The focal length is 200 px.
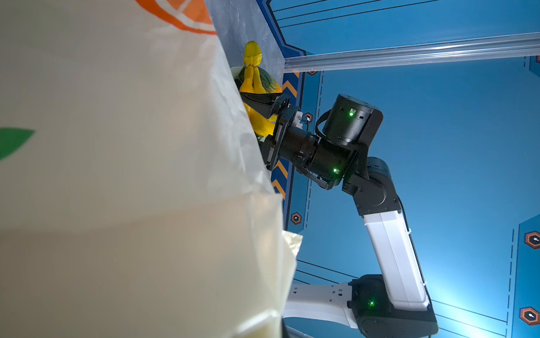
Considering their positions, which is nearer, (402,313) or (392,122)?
(402,313)

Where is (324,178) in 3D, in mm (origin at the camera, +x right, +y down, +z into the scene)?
(87, 14, 336)

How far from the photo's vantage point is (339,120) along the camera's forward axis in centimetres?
29.7

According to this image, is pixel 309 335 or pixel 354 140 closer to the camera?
pixel 354 140

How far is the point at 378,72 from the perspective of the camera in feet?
2.557

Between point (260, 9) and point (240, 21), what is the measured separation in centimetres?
12.7

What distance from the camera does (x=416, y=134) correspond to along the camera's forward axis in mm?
731

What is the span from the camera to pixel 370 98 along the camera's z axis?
787 mm

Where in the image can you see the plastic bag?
(115, 174)

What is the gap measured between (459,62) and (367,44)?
0.968 feet

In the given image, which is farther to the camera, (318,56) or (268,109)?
(318,56)

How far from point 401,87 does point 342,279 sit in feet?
2.270

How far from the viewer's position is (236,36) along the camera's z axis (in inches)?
18.52

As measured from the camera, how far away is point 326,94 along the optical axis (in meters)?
0.854

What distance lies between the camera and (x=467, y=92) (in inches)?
26.93

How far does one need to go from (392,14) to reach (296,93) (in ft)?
1.330

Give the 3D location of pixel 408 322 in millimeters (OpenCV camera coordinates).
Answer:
(219, 229, 343)

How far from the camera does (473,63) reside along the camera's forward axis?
0.680 meters
